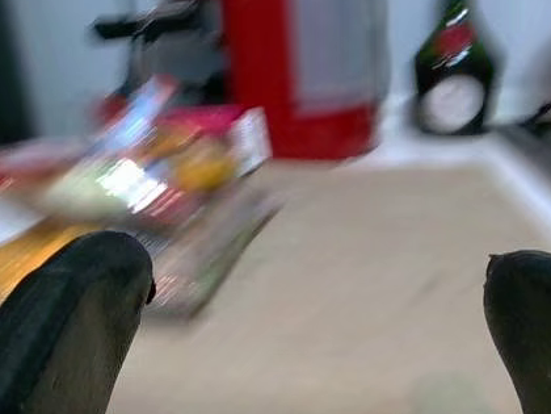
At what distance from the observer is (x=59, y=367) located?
0.065 metres

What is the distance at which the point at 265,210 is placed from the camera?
36.2cm

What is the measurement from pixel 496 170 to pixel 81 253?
0.451 meters

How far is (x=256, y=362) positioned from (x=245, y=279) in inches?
2.80

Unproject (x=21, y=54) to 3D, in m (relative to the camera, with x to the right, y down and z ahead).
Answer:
(-0.391, -0.234, 0.818)

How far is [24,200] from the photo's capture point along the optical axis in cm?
26.1

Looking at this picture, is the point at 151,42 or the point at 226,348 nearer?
the point at 226,348

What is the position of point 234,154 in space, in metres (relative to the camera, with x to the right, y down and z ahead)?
(-0.032, -0.041, 0.418)

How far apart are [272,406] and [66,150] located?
0.167 meters

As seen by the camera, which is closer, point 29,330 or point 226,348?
point 29,330

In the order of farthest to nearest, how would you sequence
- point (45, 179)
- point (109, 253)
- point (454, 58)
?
point (454, 58)
point (45, 179)
point (109, 253)

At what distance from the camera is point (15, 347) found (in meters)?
0.061

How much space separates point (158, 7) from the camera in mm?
610

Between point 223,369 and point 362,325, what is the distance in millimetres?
65

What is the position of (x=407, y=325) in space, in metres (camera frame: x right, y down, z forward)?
(0.058, 0.052, 0.232)

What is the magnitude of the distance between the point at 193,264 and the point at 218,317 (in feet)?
0.097

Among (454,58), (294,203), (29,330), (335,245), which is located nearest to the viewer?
(29,330)

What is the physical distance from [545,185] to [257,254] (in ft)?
0.822

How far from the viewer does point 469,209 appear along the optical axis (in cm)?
37.0

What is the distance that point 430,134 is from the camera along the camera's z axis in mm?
614

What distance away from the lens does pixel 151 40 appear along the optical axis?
0.632 metres

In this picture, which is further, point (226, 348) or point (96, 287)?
point (226, 348)

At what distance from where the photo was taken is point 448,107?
593 mm
